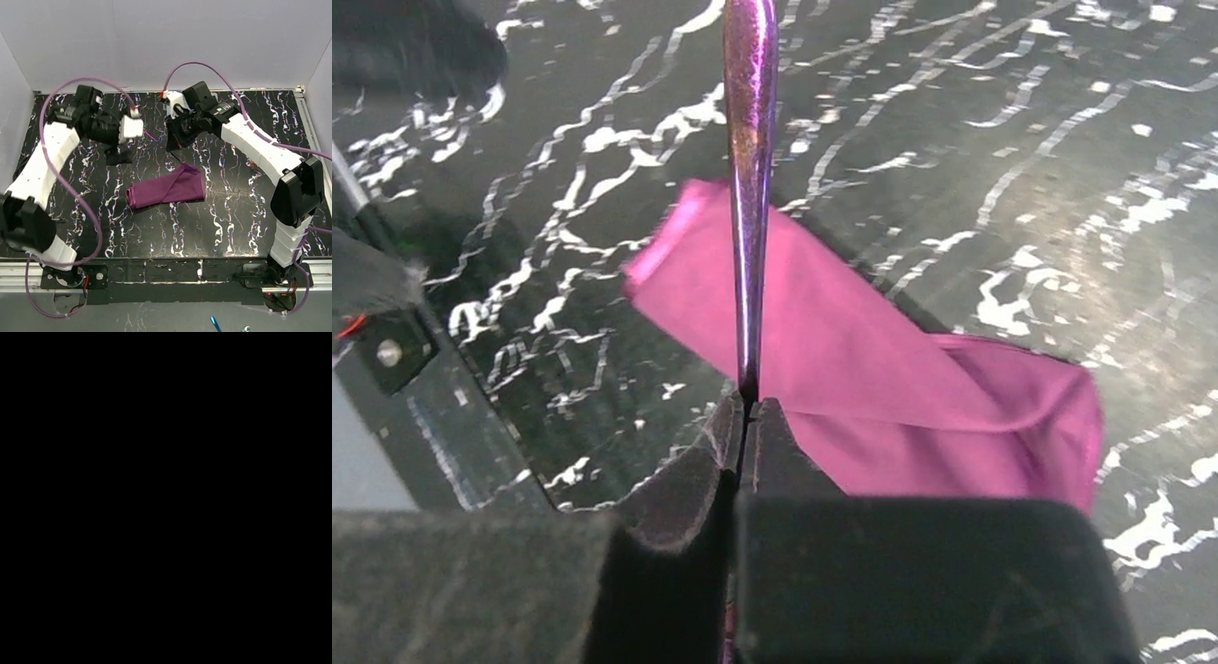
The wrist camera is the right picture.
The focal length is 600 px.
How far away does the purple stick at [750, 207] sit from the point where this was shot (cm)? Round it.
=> ~14cm
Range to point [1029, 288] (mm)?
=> ~292mm
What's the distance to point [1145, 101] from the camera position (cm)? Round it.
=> ~26cm
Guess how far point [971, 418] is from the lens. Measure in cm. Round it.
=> ~27cm
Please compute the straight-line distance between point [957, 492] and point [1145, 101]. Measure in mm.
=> ~196mm
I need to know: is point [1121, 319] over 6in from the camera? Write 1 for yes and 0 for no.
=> 1
